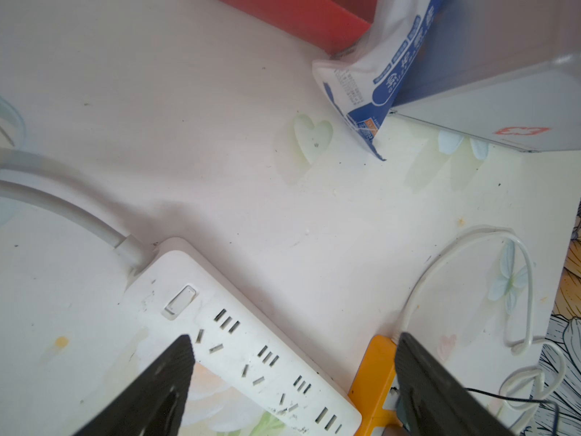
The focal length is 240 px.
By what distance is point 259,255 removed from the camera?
185mm

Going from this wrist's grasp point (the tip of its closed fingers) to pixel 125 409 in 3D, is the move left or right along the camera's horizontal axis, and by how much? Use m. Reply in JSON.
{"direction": "left", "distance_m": 0.045}

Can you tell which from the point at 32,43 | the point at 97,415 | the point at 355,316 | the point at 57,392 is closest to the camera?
the point at 97,415

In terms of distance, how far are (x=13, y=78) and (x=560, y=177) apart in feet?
1.941

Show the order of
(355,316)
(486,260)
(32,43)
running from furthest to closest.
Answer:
(486,260), (355,316), (32,43)

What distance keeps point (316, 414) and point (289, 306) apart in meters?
0.081

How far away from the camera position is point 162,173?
151 millimetres

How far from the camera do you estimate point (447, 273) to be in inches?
11.09

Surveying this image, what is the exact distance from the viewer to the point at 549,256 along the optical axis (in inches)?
15.09

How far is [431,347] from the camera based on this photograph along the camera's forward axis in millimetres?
293

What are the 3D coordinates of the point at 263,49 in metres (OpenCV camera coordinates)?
(-0.018, -0.105, 0.161)

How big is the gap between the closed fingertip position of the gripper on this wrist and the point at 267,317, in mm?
103

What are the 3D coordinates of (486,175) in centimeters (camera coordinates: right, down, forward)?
(23.1, -4.7, 28.1)

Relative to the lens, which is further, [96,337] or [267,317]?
[267,317]

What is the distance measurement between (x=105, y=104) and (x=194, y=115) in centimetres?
4.5

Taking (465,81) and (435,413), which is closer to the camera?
(435,413)

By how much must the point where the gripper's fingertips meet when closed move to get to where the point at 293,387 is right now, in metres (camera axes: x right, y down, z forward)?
(0.000, 0.070, 0.089)

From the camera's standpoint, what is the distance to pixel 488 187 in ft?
0.943

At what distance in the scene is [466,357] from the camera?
330 mm

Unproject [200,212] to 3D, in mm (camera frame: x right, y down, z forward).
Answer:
(-59, -4, 163)

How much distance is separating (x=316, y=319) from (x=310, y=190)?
0.106 metres

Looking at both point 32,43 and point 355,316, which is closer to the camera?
point 32,43

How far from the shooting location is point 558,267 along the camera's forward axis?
1.326 feet

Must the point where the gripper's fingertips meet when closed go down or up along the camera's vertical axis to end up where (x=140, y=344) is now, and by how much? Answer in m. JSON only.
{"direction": "down", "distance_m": 0.028}

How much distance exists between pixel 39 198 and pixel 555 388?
75.1 cm

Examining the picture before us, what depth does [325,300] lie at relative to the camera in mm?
216

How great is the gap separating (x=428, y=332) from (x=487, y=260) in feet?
0.402
